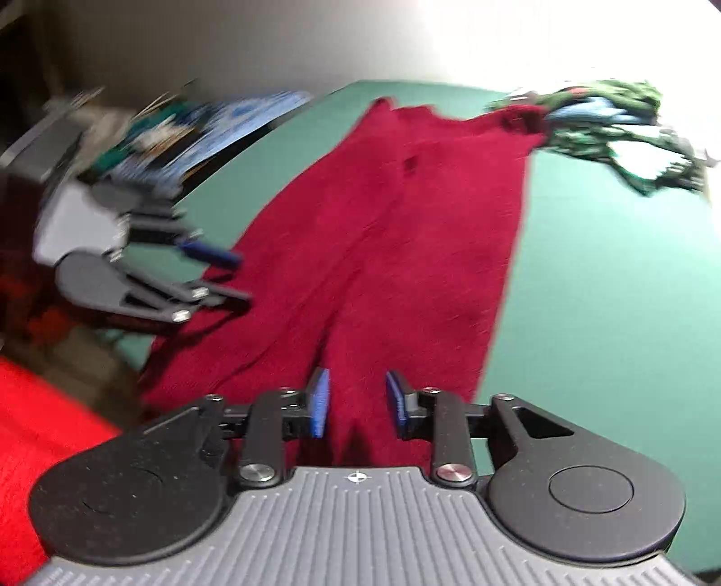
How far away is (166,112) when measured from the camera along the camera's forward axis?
0.78m

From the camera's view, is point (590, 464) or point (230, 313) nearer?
point (590, 464)

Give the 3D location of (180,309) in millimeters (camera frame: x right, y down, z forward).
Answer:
(-114, 11, 194)

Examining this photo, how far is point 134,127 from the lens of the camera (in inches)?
31.63

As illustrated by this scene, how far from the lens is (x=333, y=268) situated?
0.28 meters

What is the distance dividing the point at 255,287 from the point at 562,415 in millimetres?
257

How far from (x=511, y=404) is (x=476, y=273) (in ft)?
0.60

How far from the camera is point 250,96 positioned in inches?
34.73

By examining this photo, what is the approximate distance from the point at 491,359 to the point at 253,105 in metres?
0.82

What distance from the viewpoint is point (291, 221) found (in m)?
0.32

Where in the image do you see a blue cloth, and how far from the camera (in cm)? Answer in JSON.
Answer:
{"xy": [216, 131], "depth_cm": 64.8}

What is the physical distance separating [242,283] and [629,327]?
13.26 inches

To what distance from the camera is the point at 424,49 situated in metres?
0.60

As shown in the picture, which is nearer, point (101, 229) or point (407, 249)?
point (101, 229)

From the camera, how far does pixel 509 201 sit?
1.005ft

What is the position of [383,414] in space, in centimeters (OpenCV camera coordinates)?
(1.5, 7.2, 19.0)

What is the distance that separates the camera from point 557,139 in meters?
0.38

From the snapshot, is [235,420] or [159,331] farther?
[159,331]
